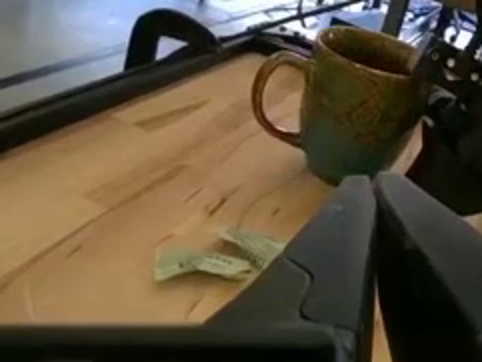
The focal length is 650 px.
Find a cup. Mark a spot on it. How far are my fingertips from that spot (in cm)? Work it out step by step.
Where the fingertips would meet: pixel (380, 204), depth ≈ 11.0 cm
Cup: pixel (363, 95), depth ≈ 50.0 cm
Ahead = object depth - fingertip depth = 50.0 - 11.0 = 39.0 cm
Right of the fingertips ≈ 2.3 cm
Down from the fingertips ≈ -1.6 cm
Distance = √(ahead² + right² + down²) = √(39.0² + 2.3² + (-1.6)²) = 39.1 cm
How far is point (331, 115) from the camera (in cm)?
51.1
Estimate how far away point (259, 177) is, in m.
0.519
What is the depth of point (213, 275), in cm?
38.7
